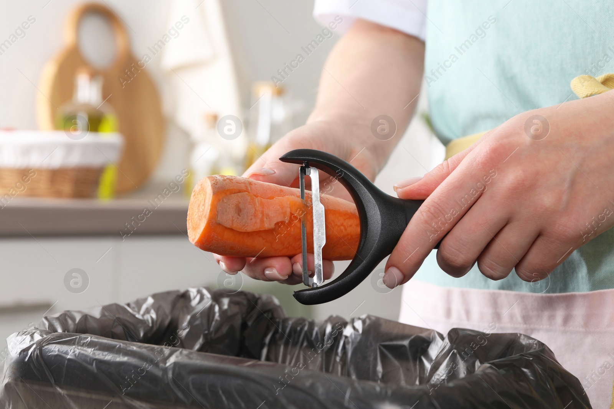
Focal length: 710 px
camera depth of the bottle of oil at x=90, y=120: 980 mm
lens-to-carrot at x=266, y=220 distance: 446 mm
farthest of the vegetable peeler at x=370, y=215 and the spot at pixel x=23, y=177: the spot at pixel x=23, y=177
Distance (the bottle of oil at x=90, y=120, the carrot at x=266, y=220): 613 mm
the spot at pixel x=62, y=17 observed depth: 1047 mm
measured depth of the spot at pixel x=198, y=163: 1162 mm
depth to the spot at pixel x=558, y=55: 503 mm
